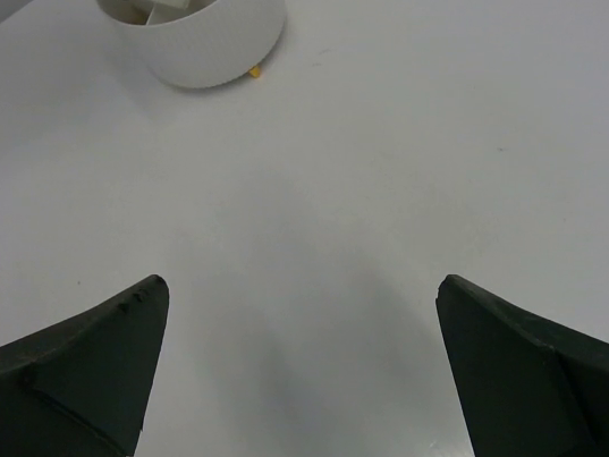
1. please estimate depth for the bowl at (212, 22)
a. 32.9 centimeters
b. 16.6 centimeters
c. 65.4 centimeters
a. 32.9 centimeters
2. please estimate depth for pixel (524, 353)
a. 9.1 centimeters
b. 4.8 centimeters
a. 9.1 centimeters
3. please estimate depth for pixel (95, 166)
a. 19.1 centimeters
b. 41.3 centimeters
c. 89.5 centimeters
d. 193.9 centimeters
b. 41.3 centimeters
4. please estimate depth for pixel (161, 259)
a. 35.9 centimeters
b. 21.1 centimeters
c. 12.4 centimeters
a. 35.9 centimeters
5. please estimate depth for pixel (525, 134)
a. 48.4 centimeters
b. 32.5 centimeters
b. 32.5 centimeters
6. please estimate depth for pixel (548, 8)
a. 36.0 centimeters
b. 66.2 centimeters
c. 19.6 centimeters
a. 36.0 centimeters
